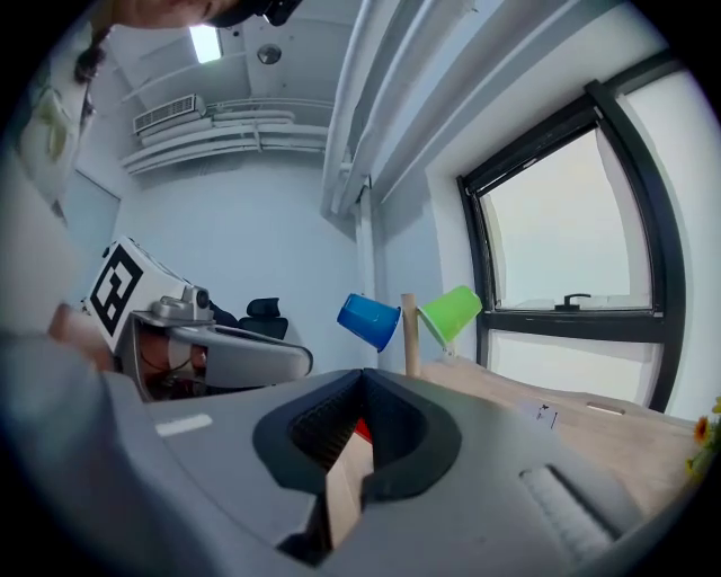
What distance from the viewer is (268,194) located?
1649 mm

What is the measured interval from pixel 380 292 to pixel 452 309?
141.0 cm

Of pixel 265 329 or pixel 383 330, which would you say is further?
pixel 265 329

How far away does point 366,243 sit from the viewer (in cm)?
139.7

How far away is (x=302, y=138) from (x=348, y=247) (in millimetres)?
1352

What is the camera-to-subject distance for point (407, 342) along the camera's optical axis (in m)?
0.237

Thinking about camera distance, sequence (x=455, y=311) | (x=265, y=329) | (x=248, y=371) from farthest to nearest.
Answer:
(x=265, y=329) → (x=455, y=311) → (x=248, y=371)

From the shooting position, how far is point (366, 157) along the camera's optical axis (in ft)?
3.158

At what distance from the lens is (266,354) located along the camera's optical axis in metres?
0.100

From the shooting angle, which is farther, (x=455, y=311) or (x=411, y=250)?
(x=411, y=250)

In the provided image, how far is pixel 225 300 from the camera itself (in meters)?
1.448

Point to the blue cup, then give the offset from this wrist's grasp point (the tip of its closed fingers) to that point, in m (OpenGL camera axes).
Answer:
(368, 320), offset (0.014, 0.007, -0.115)

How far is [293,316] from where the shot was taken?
1647mm

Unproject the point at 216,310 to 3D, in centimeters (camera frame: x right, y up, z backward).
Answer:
(-80.8, -13.8, -76.1)

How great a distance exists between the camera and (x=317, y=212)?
1.804m

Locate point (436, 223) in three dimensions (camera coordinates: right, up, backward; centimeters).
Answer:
(39.0, 33.1, -84.3)

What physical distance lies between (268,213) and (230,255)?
23.78 inches

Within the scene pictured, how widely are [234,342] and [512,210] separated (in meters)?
1.154
